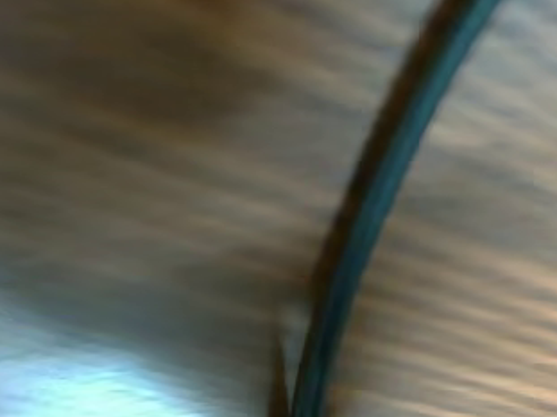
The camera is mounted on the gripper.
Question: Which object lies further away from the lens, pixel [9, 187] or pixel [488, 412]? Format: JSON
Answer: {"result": "pixel [488, 412]"}

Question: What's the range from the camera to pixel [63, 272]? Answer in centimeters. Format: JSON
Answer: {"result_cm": 7.2}

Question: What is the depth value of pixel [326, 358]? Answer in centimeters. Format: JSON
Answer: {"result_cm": 8.2}

